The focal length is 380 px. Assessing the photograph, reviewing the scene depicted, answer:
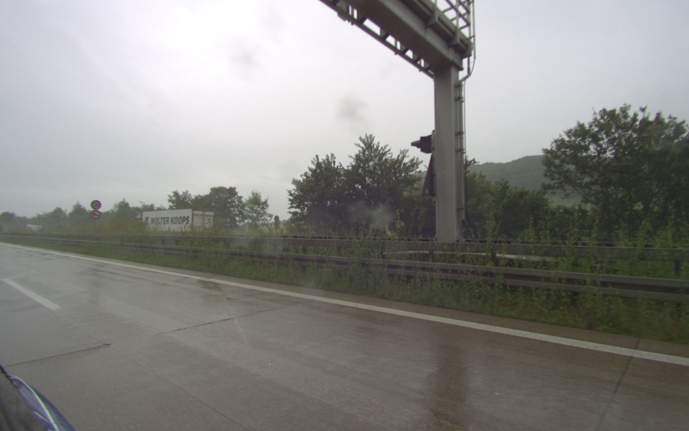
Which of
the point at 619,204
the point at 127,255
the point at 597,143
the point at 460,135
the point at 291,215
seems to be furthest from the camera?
the point at 291,215

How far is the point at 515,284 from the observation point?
657 cm

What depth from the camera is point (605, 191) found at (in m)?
25.4

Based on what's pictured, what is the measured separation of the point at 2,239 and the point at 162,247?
4303 cm

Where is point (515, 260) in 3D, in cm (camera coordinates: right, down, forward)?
(304, 77, 671)

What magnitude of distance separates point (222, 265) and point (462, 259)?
25.5 feet

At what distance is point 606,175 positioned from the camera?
75.5ft

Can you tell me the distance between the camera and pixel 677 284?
17.0 feet

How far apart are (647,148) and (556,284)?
71.4ft

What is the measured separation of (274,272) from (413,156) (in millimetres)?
30721

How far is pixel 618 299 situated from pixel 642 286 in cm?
41

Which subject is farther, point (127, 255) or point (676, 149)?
point (676, 149)

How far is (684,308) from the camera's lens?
5.16 metres

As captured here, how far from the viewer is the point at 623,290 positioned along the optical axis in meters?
5.48

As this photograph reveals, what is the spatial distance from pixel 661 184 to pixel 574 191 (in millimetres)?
4647

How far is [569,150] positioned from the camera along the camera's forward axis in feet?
83.8

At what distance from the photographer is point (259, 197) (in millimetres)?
61606

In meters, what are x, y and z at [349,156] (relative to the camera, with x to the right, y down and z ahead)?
(0.55, -6.06, 40.18)

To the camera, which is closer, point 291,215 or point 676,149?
point 676,149

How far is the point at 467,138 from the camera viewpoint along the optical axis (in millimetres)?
8786

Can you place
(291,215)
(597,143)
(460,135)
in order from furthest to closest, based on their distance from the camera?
(291,215)
(597,143)
(460,135)

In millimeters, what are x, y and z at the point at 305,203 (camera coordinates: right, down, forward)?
(-4680, -1362, 45309)

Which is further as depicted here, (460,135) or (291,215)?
(291,215)
